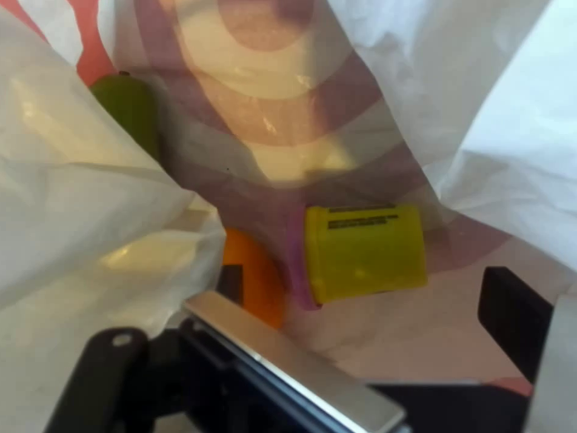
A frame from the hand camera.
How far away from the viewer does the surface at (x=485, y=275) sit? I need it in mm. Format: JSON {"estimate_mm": 161}
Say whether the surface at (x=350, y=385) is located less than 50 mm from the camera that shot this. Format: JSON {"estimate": false}
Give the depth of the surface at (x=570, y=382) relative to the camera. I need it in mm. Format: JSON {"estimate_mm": 87}
